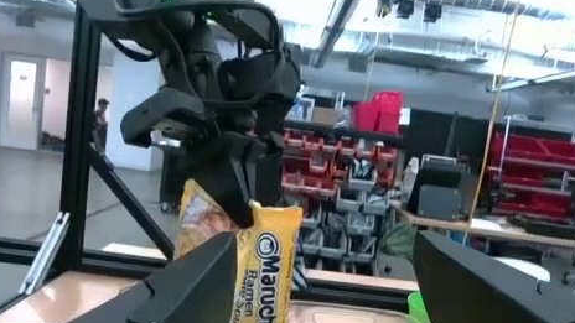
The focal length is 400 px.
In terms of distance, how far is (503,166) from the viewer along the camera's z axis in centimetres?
468.6

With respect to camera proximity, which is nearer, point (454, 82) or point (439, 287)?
point (439, 287)

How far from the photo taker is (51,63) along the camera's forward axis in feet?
16.176

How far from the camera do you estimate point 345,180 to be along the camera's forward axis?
2352mm

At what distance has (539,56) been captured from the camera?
4.749m

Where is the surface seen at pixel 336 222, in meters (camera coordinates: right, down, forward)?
(0.297, 0.371, 2.429)

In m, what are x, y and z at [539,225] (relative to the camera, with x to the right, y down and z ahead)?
(1.490, 0.381, 2.341)

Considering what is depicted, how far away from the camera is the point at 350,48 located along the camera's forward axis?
15.776 feet

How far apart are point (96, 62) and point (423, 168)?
1999 mm

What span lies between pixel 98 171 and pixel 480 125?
16.549 feet

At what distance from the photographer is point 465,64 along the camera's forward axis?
4.897 meters

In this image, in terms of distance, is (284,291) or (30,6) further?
(30,6)

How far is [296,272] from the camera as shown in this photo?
0.768 m

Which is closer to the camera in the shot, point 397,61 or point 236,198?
point 236,198

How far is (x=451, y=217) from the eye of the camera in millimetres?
2307

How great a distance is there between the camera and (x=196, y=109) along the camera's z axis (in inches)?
11.40

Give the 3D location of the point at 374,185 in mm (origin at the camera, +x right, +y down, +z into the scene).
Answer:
(506, 138, 2324)

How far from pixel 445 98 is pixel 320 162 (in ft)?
10.301

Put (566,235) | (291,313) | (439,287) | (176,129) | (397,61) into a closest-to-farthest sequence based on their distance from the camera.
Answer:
(439,287) < (176,129) < (291,313) < (566,235) < (397,61)

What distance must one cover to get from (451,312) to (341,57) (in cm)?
492.3

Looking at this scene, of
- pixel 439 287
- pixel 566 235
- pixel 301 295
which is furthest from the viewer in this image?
pixel 566 235

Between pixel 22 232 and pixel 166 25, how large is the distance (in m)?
3.446

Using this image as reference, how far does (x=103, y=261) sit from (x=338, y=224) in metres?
1.814
